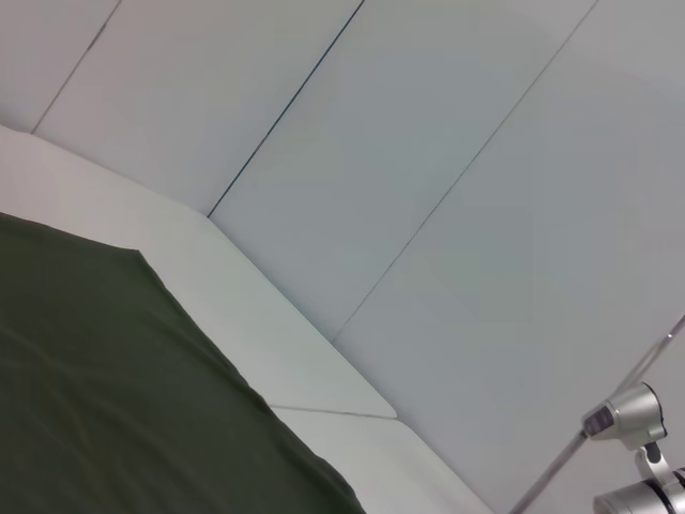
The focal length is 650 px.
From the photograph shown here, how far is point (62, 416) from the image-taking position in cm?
44.4

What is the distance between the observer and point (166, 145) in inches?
44.23

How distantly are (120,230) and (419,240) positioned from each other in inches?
18.22

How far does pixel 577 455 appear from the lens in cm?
87.7

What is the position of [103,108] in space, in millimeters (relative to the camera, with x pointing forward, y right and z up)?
(1011, -357, 235)

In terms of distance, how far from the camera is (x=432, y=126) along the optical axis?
1.08 metres

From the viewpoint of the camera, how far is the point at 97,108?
100.5 centimetres

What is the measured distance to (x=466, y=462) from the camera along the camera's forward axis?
0.94m

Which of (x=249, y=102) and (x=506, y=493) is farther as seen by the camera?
(x=249, y=102)

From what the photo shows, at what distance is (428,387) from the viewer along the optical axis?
995 millimetres

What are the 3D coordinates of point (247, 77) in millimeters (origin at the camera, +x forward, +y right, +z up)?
(1150, -154, 323)

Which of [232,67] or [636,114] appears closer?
[636,114]

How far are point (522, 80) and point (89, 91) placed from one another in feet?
2.17

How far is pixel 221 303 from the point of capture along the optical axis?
875mm

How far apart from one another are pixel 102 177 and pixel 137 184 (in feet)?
0.34

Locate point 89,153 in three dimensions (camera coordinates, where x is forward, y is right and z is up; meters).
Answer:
(1.038, -0.388, 0.170)

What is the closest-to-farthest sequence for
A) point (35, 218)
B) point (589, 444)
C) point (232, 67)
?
point (35, 218) < point (589, 444) < point (232, 67)

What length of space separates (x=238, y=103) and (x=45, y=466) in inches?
34.48

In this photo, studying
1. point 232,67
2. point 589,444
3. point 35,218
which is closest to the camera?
point 35,218

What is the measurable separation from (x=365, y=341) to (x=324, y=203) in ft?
0.85

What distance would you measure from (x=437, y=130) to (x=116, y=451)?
2.577ft

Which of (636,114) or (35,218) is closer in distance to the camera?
(35,218)

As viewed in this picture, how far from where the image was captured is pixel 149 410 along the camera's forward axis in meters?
0.52
